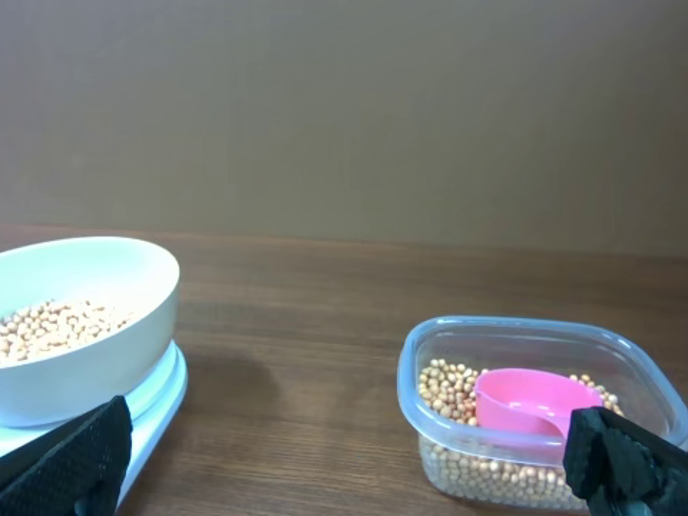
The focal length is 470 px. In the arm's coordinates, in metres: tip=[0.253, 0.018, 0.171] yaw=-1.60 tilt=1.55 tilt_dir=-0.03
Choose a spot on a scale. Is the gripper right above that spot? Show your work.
Scale: pixel (155, 402)
Spot straight below the gripper: below the picture
Offset right in the picture: about -0.139 m
Offset up in the picture: about 0.174 m
Picture right, in the arm's axes = (cos(yaw), sin(yaw)) = (cos(-1.60), sin(-1.60)) = (-0.029, -1.000)
Picture up, in the arm's axes = (-sin(yaw), cos(yaw)) = (1.000, -0.029)
Move = offset right * picture right + offset up * picture up = -0.139 * (-0.029, -1.000) + 0.174 * (1.000, -0.029) = (0.178, 0.134) m
Goal = tip + move = (0.253, 0.018) + (0.178, 0.134) = (0.431, 0.152) m
Distance to move = sqrt(0.178^2 + 0.134^2) = 0.223 m
Lined up (within 0.02 m)? 0.223 >= 0.02, so no
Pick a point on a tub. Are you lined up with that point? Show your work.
Tub: pixel (498, 478)
Spot straight below the gripper: below the picture
Offset right in the picture: about 0.080 m
Offset up in the picture: about 0.110 m
Picture right, in the arm's axes = (cos(yaw), sin(yaw)) = (cos(-1.60), sin(-1.60)) = (-0.029, -1.000)
Picture up, in the arm's axes = (-sin(yaw), cos(yaw)) = (1.000, -0.029)
Move = offset right * picture right + offset up * picture up = 0.080 * (-0.029, -1.000) + 0.110 * (1.000, -0.029) = (0.108, -0.083) m
Goal = tip + move = (0.253, 0.018) + (0.108, -0.083) = (0.361, -0.065) m
Distance to move = sqrt(0.108^2 + (-0.083)^2) = 0.136 m
Lined up (within 0.02 m)? 0.136 >= 0.02, so no
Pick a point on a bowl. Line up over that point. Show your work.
Bowl: pixel (39, 330)
Spot straight below the gripper: below the picture
Offset right in the picture: about -0.236 m
Offset up in the picture: about 0.213 m
Picture right, in the arm's axes = (cos(yaw), sin(yaw)) = (cos(-1.60), sin(-1.60)) = (-0.029, -1.000)
Picture up, in the arm's axes = (-sin(yaw), cos(yaw)) = (1.000, -0.029)
Move = offset right * picture right + offset up * picture up = -0.236 * (-0.029, -1.000) + 0.213 * (1.000, -0.029) = (0.220, 0.230) m
Goal = tip + move = (0.253, 0.018) + (0.220, 0.230) = (0.473, 0.248) m
Distance to move = sqrt(0.220^2 + 0.230^2) = 0.318 m
Lined up already (within 0.02 m)? 0.318 >= 0.02, so no
